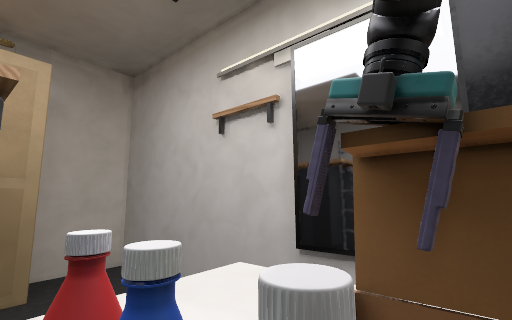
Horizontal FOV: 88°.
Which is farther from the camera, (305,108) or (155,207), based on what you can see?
(155,207)

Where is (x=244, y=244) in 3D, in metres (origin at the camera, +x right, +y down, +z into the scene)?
(-0.109, 0.799, 2.513)

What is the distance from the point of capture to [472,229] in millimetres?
296

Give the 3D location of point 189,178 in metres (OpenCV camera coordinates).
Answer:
(-0.793, 0.221, 3.170)

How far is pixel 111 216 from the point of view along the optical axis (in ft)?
13.01

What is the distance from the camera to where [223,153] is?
2833 millimetres

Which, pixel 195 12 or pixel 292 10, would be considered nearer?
pixel 292 10

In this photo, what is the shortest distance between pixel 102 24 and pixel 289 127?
8.397ft

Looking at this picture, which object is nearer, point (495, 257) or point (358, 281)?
point (495, 257)

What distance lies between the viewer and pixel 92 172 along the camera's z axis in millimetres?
3827

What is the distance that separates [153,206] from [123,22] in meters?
2.29

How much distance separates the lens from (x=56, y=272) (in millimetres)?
3397

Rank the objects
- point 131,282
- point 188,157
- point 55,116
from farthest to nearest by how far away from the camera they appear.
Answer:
1. point 55,116
2. point 188,157
3. point 131,282

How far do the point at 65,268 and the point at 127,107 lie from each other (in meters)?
2.45

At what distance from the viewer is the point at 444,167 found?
255 mm

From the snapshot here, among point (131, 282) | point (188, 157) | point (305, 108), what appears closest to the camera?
point (131, 282)

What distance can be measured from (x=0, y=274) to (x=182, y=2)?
311.7 cm

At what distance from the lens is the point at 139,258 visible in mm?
140

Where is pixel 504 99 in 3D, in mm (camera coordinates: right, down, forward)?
(1302, -317, 1393)

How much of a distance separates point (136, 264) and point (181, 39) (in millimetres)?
3725

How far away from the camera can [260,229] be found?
2410 mm

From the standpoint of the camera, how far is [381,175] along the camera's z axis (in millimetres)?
368

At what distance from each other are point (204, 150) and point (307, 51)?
5.022ft
